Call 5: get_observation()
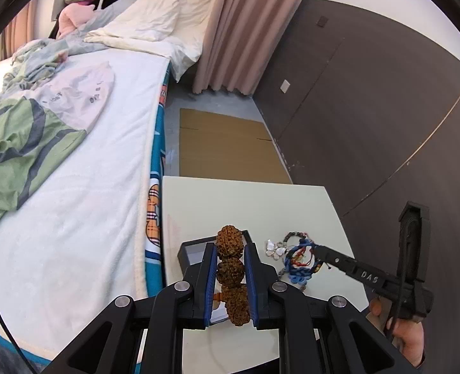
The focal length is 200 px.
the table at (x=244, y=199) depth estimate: 0.406 metres
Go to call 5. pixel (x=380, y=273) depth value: 0.138 metres
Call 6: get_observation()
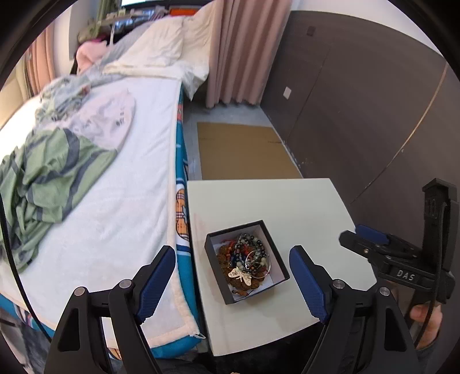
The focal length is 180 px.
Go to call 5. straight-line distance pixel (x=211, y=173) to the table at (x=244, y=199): 0.650 metres
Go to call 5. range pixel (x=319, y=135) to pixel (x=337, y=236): 0.745 metres
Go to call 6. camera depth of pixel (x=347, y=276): 0.329 metres
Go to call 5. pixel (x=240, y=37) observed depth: 1.187 metres
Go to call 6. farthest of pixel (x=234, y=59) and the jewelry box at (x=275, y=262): Pixel (x=234, y=59)
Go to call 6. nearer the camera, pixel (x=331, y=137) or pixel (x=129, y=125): Pixel (x=129, y=125)
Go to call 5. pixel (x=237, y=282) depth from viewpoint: 0.115 metres
